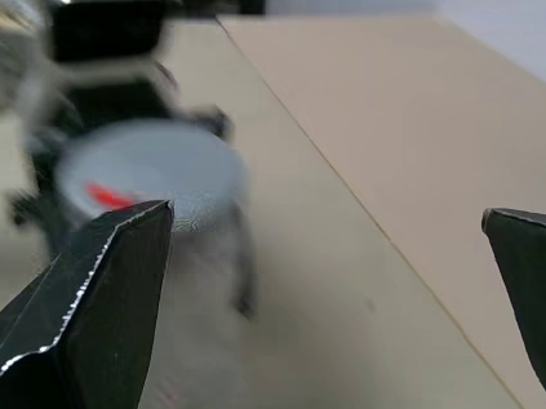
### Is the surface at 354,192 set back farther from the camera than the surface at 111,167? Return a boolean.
True

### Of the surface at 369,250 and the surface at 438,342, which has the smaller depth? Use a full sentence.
Weighing the surface at 369,250 against the surface at 438,342 for camera distance, the nearer is the surface at 438,342.

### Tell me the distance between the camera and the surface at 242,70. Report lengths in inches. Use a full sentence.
From the viewpoint of this photo, the surface at 242,70 is 22.9 inches away.

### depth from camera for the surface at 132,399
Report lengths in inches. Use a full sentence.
In camera coordinates, the surface at 132,399 has a depth of 3.1 inches.

